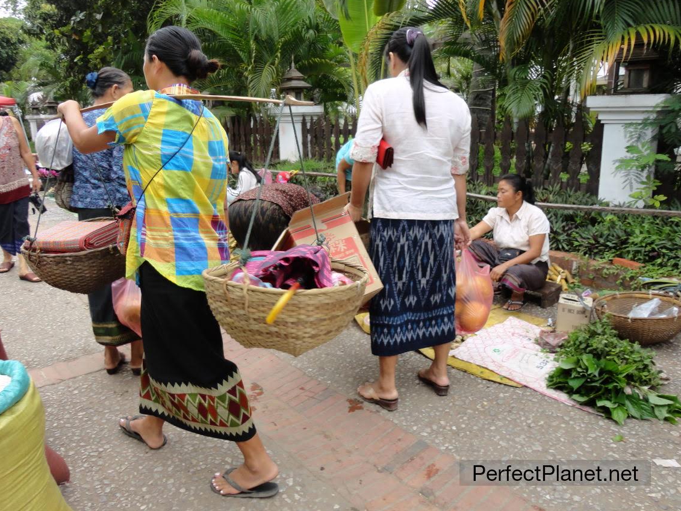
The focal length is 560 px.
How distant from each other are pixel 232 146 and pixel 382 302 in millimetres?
7928

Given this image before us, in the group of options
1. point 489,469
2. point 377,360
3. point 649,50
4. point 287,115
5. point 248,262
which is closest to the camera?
point 248,262

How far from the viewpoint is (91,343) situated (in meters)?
4.08

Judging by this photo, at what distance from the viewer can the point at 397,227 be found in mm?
2842

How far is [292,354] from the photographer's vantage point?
6.37 feet

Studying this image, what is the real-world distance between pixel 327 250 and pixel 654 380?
2000 millimetres

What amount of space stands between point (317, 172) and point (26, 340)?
12.9 feet

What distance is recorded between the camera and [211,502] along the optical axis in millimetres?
2350

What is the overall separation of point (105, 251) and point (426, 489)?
5.99 ft

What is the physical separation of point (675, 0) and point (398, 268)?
379 centimetres

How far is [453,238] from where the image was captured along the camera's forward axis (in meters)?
2.99

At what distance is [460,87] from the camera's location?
46.1 feet

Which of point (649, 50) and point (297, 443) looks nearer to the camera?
point (297, 443)

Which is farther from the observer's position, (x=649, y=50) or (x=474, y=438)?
(x=649, y=50)

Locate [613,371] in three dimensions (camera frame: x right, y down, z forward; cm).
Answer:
(145, 61, 303)

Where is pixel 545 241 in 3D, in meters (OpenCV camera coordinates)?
(1.55, -0.11, 4.29)

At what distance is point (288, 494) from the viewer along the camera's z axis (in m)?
2.40

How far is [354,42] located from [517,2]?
2.22m

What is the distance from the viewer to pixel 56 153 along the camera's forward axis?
3.24 m

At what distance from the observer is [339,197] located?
9.27 ft

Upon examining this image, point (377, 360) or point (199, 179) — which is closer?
point (199, 179)

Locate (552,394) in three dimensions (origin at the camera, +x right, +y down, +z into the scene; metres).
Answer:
(1.16, 0.76, 3.12)

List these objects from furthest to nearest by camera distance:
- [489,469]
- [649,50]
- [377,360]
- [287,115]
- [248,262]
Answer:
[287,115] > [649,50] > [377,360] > [489,469] > [248,262]
